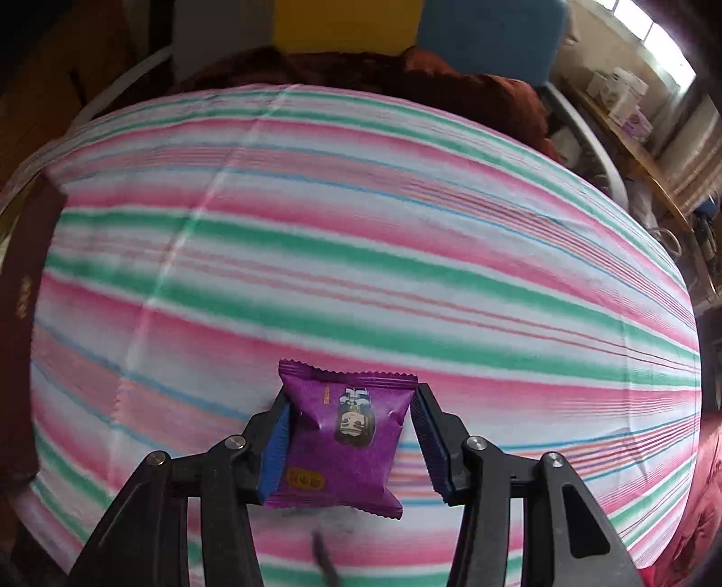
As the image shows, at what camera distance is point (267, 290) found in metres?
0.135

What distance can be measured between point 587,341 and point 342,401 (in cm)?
18.1

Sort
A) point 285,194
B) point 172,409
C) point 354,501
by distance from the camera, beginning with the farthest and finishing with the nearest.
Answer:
point 285,194
point 172,409
point 354,501

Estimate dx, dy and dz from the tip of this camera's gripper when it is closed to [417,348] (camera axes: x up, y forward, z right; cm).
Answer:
(2.0, 0.4, 3.0)

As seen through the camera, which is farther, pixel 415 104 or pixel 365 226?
pixel 415 104

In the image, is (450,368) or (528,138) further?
(528,138)

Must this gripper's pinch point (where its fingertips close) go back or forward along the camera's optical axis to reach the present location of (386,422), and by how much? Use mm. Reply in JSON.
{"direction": "back", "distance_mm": 35}

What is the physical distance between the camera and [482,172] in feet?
0.610

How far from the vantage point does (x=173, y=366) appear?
0.376ft

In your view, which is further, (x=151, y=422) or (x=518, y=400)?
(x=518, y=400)

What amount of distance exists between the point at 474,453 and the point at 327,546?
8.6cm

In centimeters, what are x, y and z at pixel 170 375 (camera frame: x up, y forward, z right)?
(-3.0, 11.3, -9.1)

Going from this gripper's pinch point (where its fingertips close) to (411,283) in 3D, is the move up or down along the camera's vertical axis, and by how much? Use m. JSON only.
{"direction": "up", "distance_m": 0.053}

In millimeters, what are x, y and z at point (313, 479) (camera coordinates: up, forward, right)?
(-59, 86, -15)

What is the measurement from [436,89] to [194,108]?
0.310 meters

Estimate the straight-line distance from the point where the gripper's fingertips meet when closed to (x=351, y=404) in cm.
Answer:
3.3

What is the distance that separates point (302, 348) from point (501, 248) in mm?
140

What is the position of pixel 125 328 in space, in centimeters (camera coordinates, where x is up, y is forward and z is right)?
(-0.7, 11.5, -12.8)

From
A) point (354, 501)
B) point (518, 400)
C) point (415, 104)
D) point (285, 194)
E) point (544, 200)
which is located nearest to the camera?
point (354, 501)

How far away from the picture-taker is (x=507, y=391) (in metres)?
0.131

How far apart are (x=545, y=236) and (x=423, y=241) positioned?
0.367 ft

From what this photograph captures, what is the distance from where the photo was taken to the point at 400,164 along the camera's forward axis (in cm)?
17.6

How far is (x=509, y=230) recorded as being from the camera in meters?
0.169

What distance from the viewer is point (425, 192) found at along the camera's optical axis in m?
0.169

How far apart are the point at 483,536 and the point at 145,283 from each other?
0.601ft

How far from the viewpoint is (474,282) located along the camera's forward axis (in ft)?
0.494

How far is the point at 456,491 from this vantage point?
6.2 centimetres
